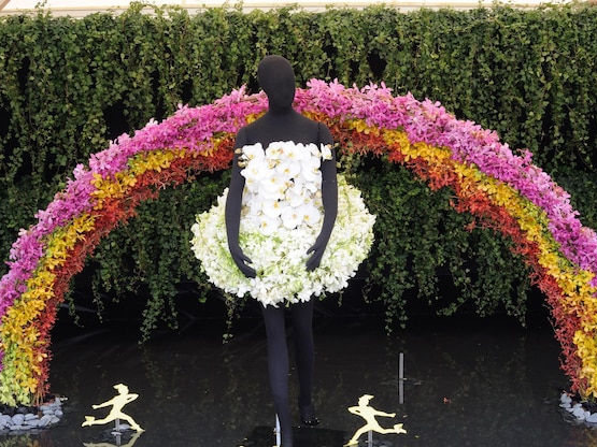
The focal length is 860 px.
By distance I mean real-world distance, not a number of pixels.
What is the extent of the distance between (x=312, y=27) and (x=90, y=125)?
1.69 meters

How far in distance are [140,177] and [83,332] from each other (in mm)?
2554

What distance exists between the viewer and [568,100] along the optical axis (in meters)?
6.04

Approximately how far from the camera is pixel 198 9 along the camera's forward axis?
241 inches

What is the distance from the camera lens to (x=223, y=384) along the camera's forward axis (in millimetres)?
5450

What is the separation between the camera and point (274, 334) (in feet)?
13.4

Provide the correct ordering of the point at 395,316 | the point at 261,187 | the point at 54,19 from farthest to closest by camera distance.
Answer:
1. the point at 395,316
2. the point at 54,19
3. the point at 261,187

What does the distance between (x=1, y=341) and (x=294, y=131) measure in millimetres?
2014

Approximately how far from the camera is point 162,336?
664 centimetres

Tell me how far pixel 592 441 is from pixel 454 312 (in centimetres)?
271

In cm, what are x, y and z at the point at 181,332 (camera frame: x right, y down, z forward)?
(-92, 85, 674)

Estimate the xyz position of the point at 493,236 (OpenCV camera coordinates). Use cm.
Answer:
(141, 10, 628)

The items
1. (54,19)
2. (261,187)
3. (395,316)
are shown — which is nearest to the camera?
(261,187)

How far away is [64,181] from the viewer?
6.28 meters

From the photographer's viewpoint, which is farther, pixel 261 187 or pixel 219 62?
pixel 219 62

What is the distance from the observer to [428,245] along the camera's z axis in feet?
20.8

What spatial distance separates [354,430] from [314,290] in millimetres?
1003

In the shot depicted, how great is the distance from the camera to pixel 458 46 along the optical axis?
19.6ft

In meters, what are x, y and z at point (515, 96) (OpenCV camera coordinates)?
(1.52, -0.89, 6.06)

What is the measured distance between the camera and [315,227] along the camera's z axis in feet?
13.2

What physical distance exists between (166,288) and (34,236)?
6.13ft

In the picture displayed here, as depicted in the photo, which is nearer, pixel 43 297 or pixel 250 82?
pixel 43 297

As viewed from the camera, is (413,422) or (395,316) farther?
(395,316)
